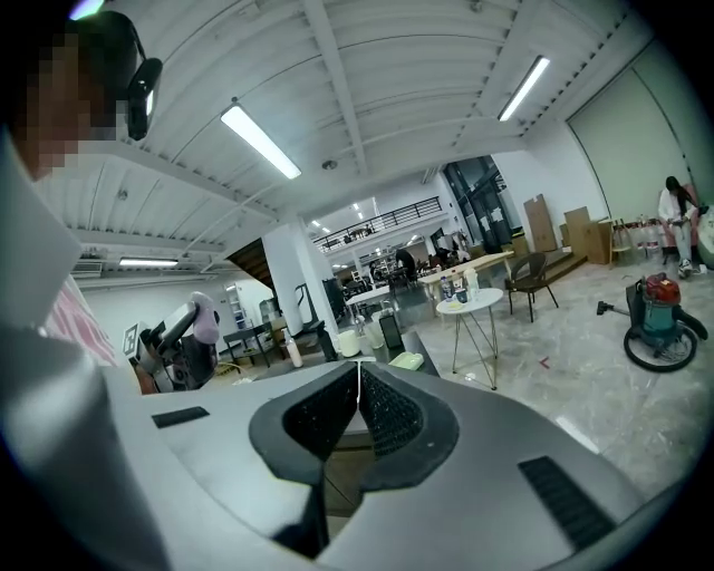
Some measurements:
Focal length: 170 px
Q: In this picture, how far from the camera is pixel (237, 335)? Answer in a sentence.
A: The photo places pixel (237, 335) at a depth of 2.75 meters.
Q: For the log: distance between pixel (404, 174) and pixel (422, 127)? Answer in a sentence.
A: The segment joining pixel (404, 174) and pixel (422, 127) has a length of 1.04 meters.
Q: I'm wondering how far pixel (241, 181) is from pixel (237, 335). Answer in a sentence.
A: Measured in 3D, the distance from pixel (237, 335) to pixel (241, 181) is 2.70 meters.
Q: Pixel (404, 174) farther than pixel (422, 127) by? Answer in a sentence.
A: Behind pixel (422, 127), at a greater camera distance, sits pixel (404, 174), by 1.03 meters.
